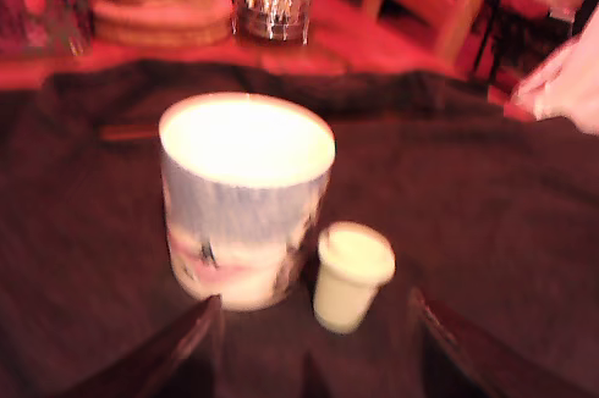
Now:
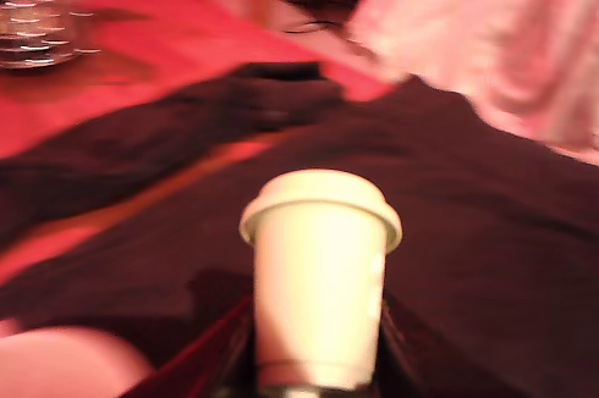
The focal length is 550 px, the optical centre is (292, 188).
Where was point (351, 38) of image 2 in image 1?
[513, 99]
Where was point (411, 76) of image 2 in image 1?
[560, 116]
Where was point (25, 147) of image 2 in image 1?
hidden
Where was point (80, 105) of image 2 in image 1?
[291, 66]
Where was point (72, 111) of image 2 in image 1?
[285, 68]
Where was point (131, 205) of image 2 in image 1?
hidden
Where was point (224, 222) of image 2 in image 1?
[379, 150]
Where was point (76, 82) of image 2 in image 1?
[291, 54]
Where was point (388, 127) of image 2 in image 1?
[528, 138]
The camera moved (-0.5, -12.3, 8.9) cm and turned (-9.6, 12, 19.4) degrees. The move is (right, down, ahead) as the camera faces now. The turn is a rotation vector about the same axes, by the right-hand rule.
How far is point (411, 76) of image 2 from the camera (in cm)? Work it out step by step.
In image 1: (560, 116)
Lens distortion: small
Without the rotation = (560, 116) rotated by (9.6, -12, -19.4) degrees = (387, -36)
Shift in y = -36 - 76 = -112 px
Pixels from centre = -36 - 188 = -224 px
Depth = (focal length · move down - pixels from centre · move ahead) / shift = (550 · (-12.3) - (-224) · 8.9) / (-112) = (-6765 - (-1993.6)) / (-112) = -4771.4 / (-112) = 42.6 cm
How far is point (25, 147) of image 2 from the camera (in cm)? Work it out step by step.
In image 1: hidden, so can't triangulate
Depth by eye ≈ 39.5 cm
